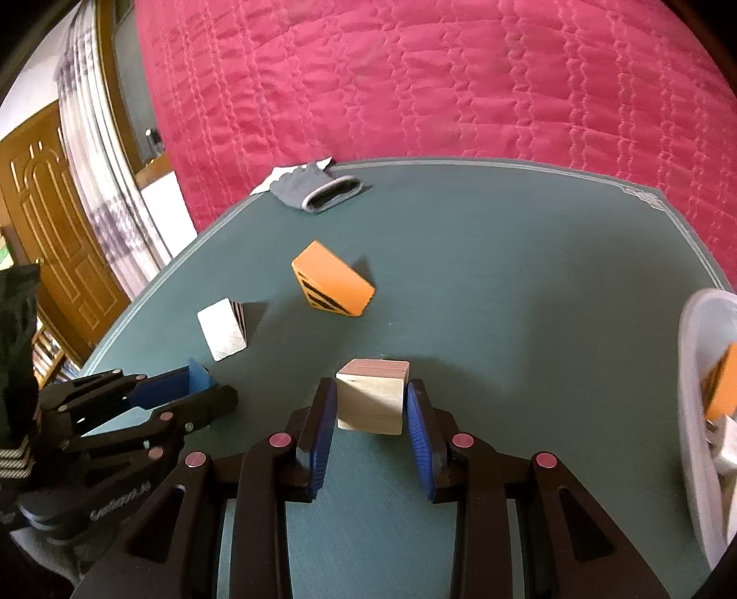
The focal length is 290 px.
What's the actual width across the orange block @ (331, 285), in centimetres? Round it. Roughly 4 cm
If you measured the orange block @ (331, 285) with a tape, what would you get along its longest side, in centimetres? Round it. Roughly 6 cm
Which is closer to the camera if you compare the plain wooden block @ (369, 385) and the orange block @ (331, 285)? The plain wooden block
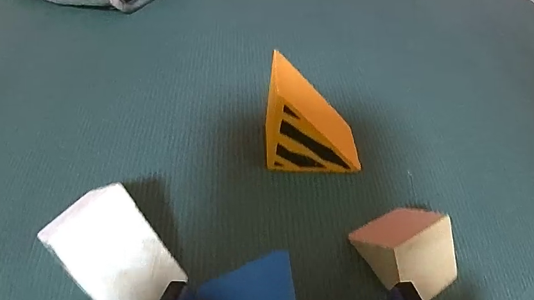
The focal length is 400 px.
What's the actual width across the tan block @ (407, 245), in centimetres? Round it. Roughly 3 cm
